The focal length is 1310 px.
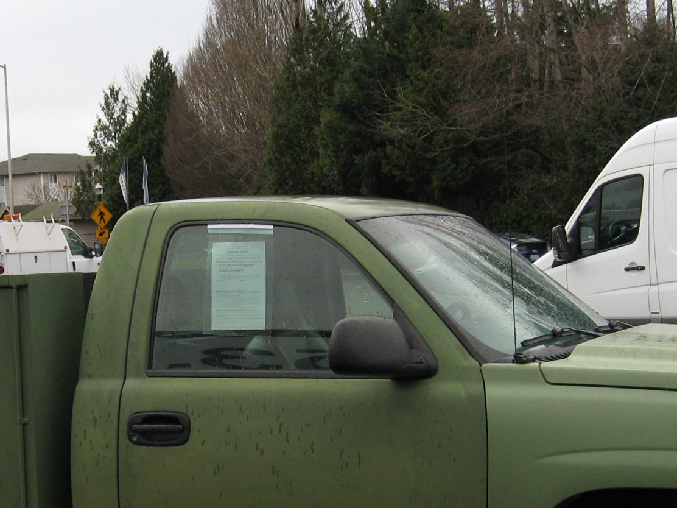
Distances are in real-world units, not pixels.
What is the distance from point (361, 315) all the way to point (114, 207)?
72.7m

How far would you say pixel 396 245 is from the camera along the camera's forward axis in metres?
4.40

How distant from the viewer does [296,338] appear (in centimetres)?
429

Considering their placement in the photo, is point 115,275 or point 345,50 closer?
point 115,275

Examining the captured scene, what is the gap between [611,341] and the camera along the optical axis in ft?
14.6

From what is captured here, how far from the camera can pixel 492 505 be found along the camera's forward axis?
400 centimetres

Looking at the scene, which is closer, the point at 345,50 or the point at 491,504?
the point at 491,504

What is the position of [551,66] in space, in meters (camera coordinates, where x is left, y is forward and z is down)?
(-4.67, 29.54, -4.14)

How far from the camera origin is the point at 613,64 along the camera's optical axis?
26.8m

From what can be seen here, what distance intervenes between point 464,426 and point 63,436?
55.7 inches

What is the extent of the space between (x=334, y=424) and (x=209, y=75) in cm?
5757

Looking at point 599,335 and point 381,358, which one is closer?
point 381,358

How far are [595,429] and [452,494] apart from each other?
469mm

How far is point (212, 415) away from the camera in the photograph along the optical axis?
4.23 m

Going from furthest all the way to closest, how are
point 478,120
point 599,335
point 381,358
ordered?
point 478,120 → point 599,335 → point 381,358

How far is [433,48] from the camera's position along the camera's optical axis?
104 feet

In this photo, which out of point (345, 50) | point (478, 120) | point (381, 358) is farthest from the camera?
point (345, 50)

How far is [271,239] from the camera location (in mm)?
4397

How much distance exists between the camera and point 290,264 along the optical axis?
14.3 ft

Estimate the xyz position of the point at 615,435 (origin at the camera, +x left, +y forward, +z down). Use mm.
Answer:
(-801, 3902, 528)

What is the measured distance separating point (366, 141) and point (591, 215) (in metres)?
23.9

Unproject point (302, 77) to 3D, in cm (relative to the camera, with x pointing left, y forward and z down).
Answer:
(121, 4412, -592)

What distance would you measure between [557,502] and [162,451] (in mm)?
1267
